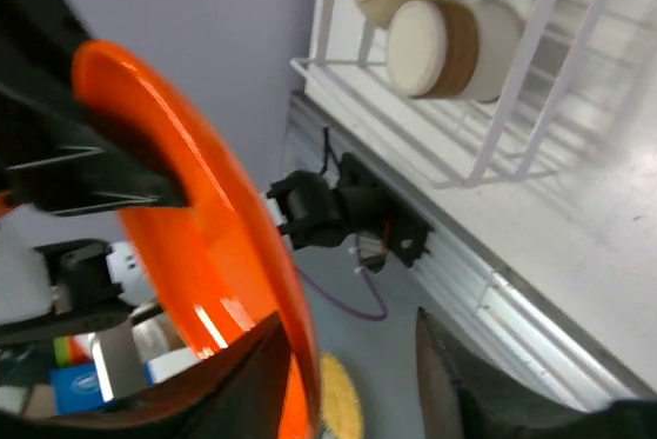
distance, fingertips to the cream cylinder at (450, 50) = 24.4 centimeters.
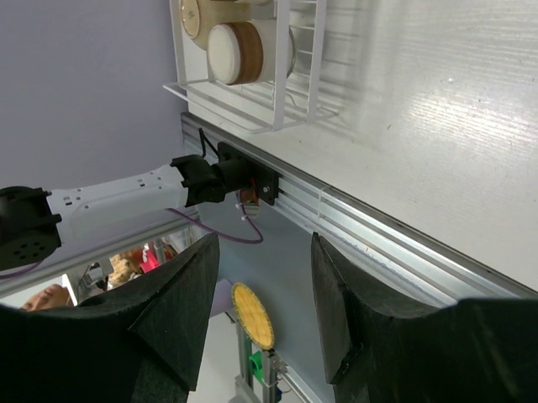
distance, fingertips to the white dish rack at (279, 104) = 25.2 centimeters.
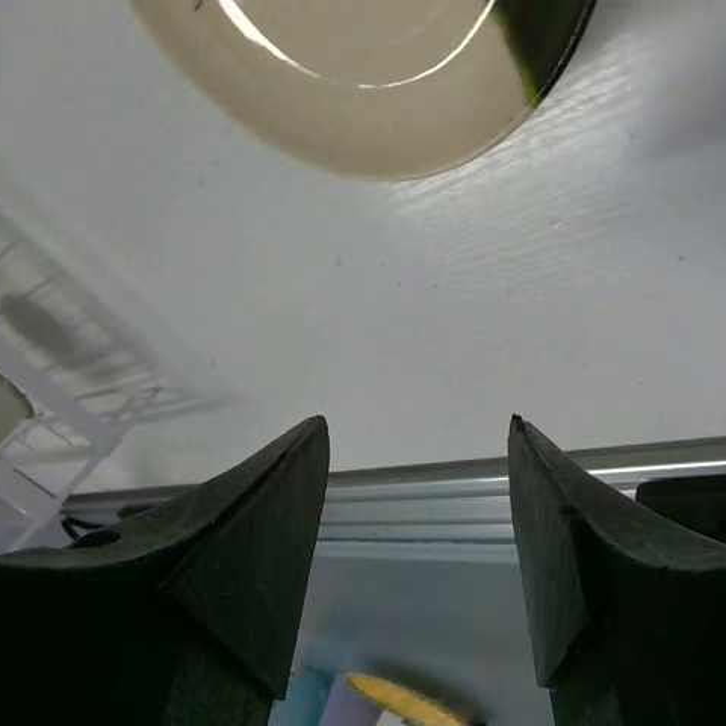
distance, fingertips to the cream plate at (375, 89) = 11.1 centimeters.
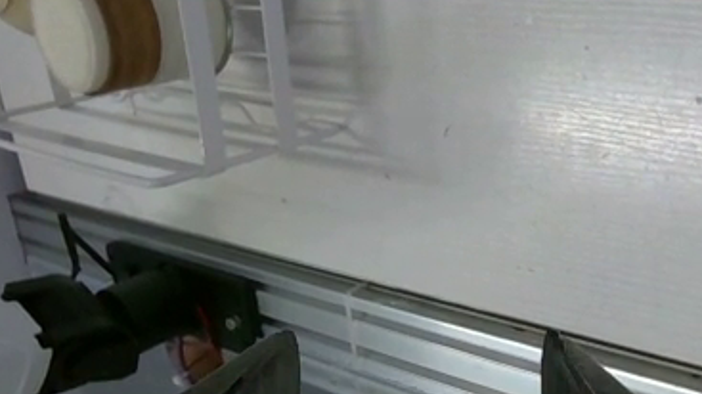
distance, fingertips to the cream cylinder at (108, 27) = 32.2 centimeters.
